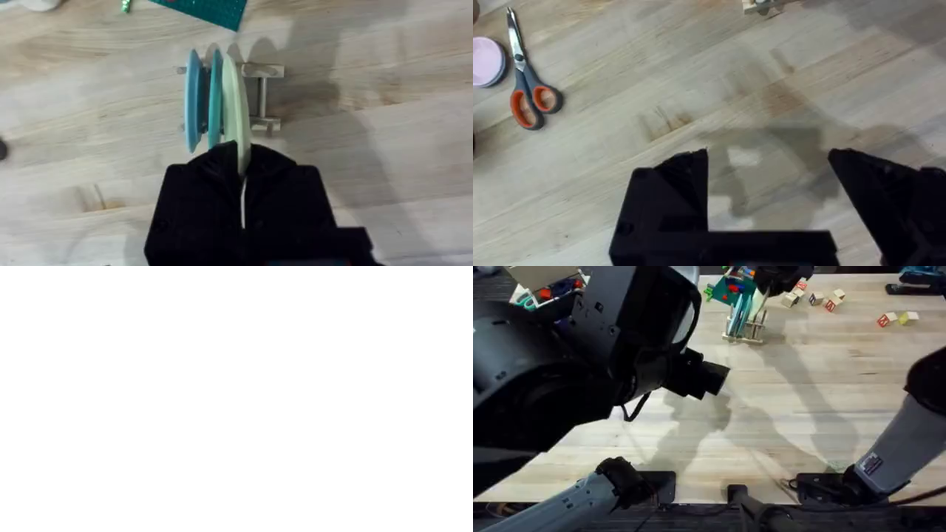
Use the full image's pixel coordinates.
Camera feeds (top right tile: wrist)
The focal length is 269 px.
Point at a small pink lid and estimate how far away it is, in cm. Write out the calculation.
Location: (488, 60)
Endpoints: (488, 39), (488, 85)
Span in the image = 85 - 39 = 46 px
Real span ≈ 7.4 cm
Depth = focal length * real span / span in the image = 269 * 7.4 / 46 = 43.3 cm
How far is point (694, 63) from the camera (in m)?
0.409
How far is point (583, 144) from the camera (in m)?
0.418
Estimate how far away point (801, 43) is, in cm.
39.4
